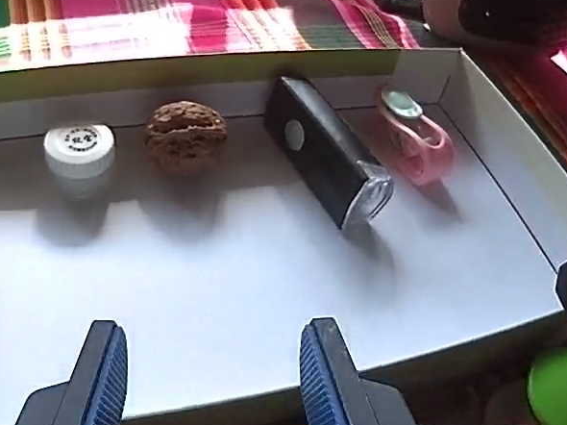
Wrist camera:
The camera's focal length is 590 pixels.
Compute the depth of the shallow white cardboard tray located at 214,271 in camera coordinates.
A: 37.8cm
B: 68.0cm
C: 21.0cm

C

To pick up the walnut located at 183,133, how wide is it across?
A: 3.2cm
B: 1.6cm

A

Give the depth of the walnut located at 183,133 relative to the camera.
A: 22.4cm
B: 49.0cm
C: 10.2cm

A

